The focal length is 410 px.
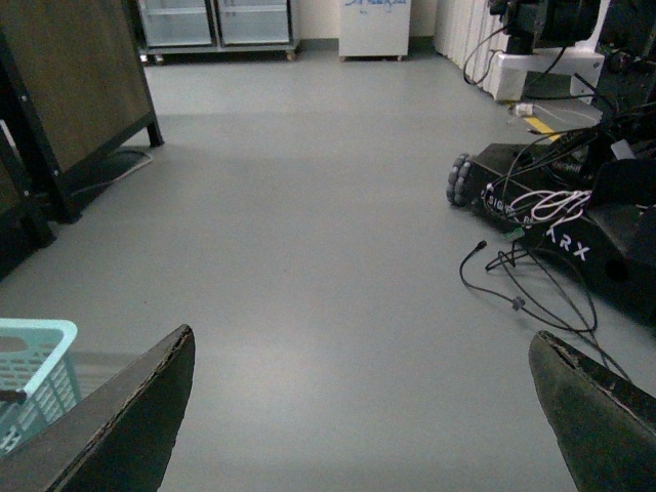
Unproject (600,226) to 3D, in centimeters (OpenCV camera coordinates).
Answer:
(49.2, -4.5, 73.3)

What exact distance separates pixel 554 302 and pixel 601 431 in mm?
853

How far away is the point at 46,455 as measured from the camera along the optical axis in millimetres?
61

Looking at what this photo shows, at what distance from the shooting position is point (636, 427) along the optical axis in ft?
0.228

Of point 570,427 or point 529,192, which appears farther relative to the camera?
point 529,192

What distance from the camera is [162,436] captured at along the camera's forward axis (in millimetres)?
84

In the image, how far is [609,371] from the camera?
0.270ft

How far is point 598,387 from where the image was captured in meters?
0.077

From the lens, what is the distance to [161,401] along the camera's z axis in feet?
0.269

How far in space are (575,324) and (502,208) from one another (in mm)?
322

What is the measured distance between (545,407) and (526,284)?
874mm

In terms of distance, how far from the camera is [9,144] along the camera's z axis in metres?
0.980

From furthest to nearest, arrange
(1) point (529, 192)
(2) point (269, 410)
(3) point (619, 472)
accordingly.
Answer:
1. (1) point (529, 192)
2. (2) point (269, 410)
3. (3) point (619, 472)

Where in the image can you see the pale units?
(374, 26)

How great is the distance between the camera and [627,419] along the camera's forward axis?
71 mm

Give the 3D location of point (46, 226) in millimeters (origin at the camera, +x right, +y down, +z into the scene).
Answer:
(-757, -67, 1086)

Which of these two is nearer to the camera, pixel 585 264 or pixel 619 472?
pixel 619 472

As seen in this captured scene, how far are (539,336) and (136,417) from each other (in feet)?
0.292
